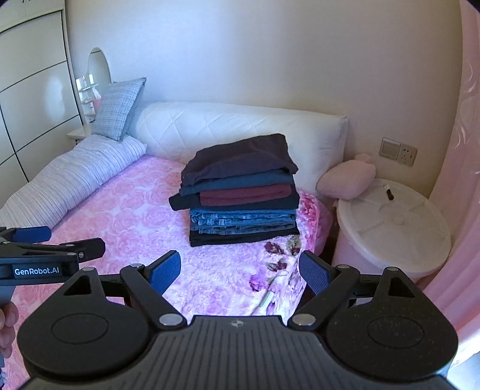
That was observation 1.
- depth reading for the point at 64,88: 1.434 m.
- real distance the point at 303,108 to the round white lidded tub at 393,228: 0.587 m.
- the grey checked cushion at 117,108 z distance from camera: 1.070 m.
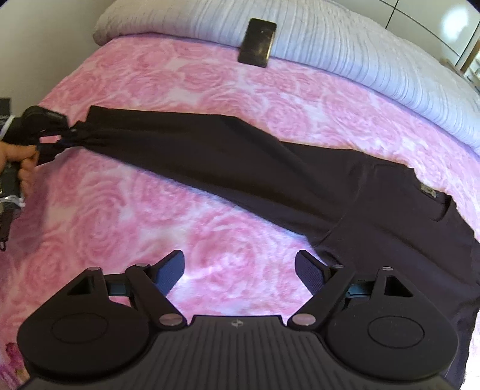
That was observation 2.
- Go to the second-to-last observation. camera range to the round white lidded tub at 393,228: 0.605 m.
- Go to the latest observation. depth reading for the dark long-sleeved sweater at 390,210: 0.312 m.
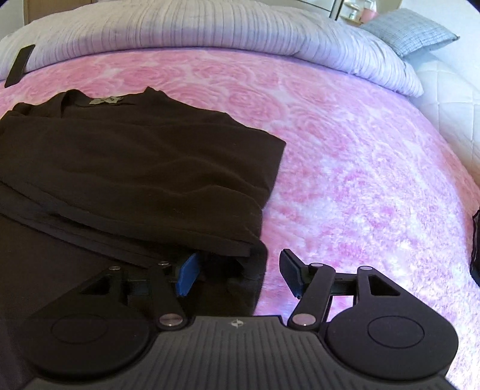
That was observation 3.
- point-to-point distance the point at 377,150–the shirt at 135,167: 0.358 m.
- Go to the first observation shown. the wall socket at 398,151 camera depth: 0.730 m.
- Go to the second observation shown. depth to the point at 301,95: 0.427 m.
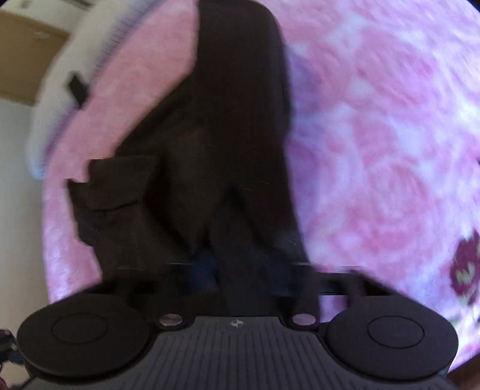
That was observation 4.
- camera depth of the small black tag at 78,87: 0.540 m.
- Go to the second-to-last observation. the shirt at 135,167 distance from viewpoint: 0.171 m.
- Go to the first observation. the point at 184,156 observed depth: 1.061 m.
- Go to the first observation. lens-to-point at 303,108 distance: 0.850 m.
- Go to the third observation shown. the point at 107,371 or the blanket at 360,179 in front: The point at 107,371.
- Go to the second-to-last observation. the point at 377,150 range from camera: 0.315 m.
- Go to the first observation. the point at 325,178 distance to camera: 0.768 m.
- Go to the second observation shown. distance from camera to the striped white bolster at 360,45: 0.426 m.
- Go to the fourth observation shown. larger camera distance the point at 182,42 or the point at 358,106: The point at 182,42.
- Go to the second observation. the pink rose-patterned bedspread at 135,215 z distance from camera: 0.275 m.
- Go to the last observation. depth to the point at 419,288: 0.114 m.
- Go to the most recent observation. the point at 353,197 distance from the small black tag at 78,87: 0.825 m.
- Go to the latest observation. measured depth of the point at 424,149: 0.121 m.
